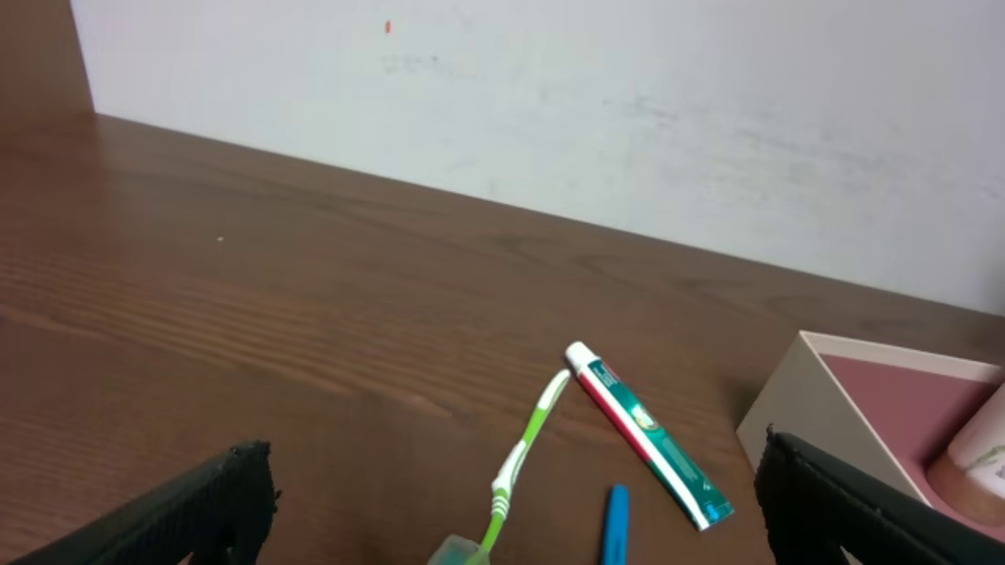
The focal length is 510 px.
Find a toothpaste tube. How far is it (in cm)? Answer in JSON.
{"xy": [707, 507], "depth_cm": 28.9}
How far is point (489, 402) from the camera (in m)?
0.338
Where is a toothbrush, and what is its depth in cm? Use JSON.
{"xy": [504, 484], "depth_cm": 27.7}
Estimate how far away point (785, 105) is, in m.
0.533
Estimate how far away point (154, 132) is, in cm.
60.9
